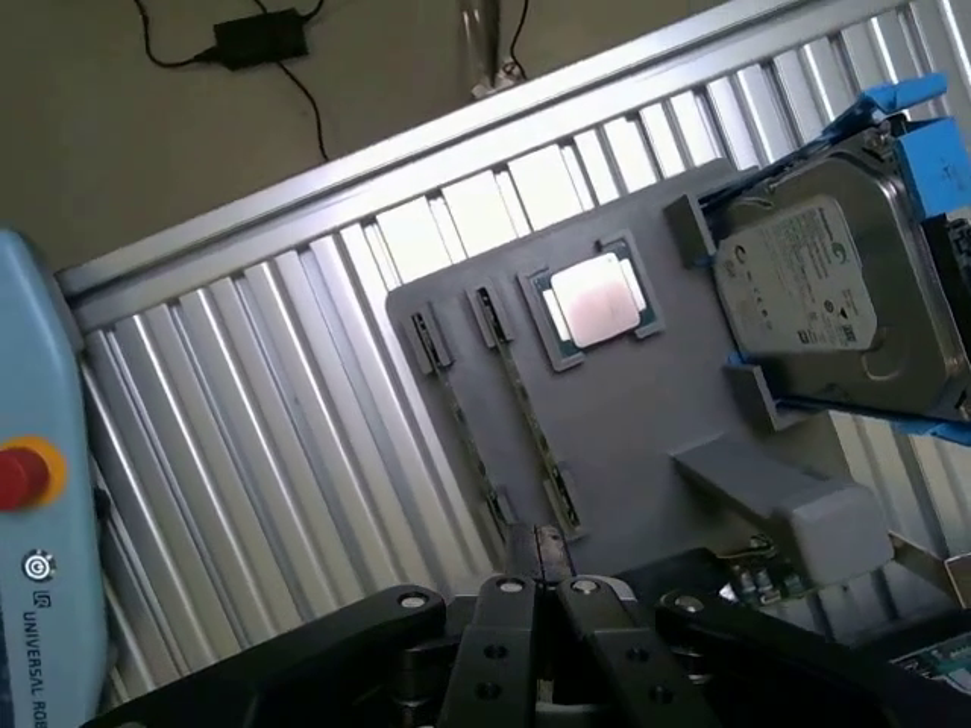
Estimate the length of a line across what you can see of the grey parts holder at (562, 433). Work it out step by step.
Real size: about 17.0 cm
Opposite edges: (451, 461), (734, 347)
Apparent size = sqrt((734 - 451)^2 + (461 - 347)^2) = 305 px
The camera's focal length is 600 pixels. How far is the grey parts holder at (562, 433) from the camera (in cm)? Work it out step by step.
Depth = focal length * real size / apparent size = 600 * 17.0 / 305 = 33.4 cm
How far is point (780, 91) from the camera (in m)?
0.334
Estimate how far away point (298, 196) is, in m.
0.334
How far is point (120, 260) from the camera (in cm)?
33.6
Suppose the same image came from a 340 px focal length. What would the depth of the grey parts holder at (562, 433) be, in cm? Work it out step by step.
Depth = focal length * real size / apparent size = 340 * 17.0 / 305 = 19.0 cm
